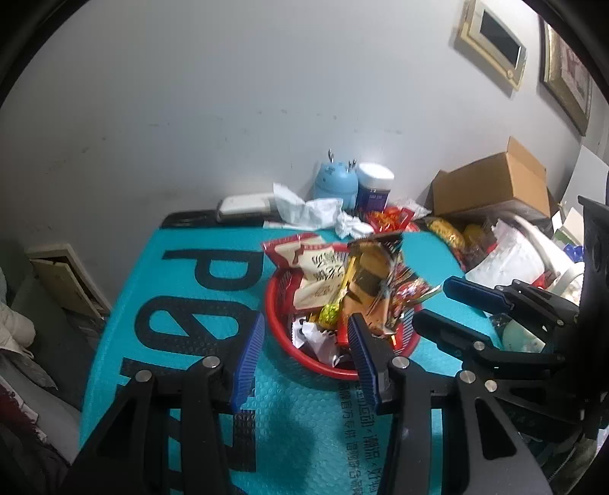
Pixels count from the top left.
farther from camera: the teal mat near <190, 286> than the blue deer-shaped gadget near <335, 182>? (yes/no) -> No.
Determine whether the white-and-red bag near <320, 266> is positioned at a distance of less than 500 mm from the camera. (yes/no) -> Yes.
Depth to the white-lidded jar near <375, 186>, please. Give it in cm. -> 42 cm.
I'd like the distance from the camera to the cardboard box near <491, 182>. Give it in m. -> 0.31 m.
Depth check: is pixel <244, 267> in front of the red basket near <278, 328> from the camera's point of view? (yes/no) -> No.
